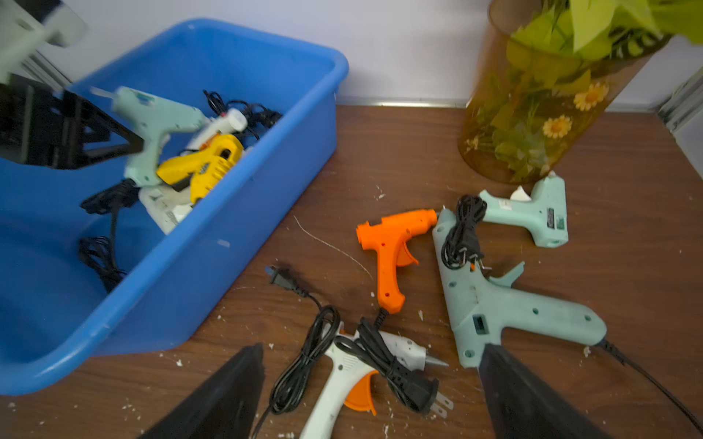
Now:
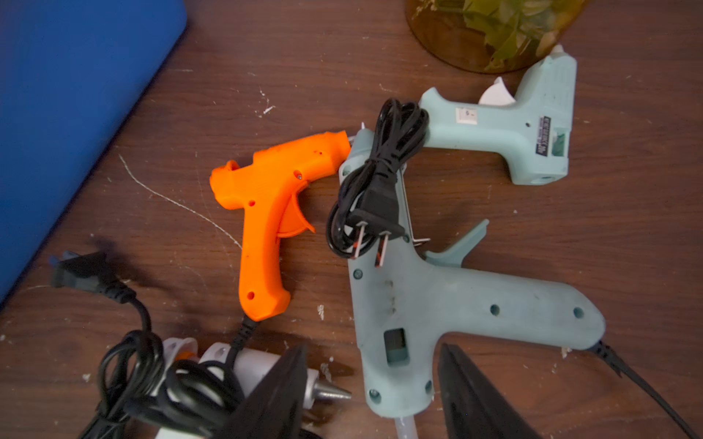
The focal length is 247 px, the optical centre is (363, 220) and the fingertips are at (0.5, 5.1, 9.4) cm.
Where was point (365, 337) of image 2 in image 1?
[461, 318]
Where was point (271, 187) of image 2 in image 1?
[394, 236]
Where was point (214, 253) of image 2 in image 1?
[351, 275]
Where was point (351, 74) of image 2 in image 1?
[429, 179]
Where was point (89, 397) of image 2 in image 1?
[272, 359]
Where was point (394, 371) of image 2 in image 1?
[481, 338]
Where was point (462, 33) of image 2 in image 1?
[494, 162]
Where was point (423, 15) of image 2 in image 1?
[471, 152]
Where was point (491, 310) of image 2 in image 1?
[533, 311]
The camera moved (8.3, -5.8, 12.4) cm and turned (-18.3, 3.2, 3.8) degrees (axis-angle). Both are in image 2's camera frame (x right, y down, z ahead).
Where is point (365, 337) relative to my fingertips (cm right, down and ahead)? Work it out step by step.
Same point in image 1: (461, 318)
Lens distortion: small
Without the rotation = (461, 318) rotated by (18.3, -3.2, -3.8) degrees = (443, 228)
Shift in y = 228 − 337 = -109 px
Pixels from centre = 228 − 220 = 8 px
Depth = (focal length × move down − pixels from centre × move ahead) / shift = (247 × (-5.8) − 8 × 12.4) / (-109) = (-1432.6 − 99.2) / (-109) = -1531.8 / (-109) = 14.1 cm
Right of the camera ≈ 0.1 cm
Down from the camera ≈ 6.2 cm
Offset = (right, down, depth) − fingertips = (0.1, 6.2, 14.1) − (0.5, 5.1, 9.4) = (-0.4, 1.1, 4.7) cm
Between the fingers? no
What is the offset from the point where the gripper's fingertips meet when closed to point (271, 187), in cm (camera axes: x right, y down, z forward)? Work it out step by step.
Same point in image 1: (394, 236)
Lens distortion: small
Without the rotation = (394, 236) rotated by (18.3, -3.2, -3.8) degrees = (379, 154)
Shift in x = 379 − 271 = 108 px
Pixels from centre = 379 − 363 = 16 px
Depth = (focal length × move right − pixels from centre × move ahead) / shift = (247 × 8.3 − 16 × 12.4) / 108 = (2050.1 − 198.4) / 108 = 1851.7 / 108 = 17.1 cm
Right of the camera = (x − centre x) × depth / focal length = (271 − 363) × 17.1 / 247 = -6.4 cm
Down from the camera = (y − centre y) × depth / focal length = (187 − 220) × 17.1 / 247 = -2.3 cm
Offset = (right, down, depth) − fingertips = (-6.4, -2.3, 17.1) − (0.5, 5.1, 9.4) = (-6.9, -7.4, 7.7) cm
Between the fingers? no
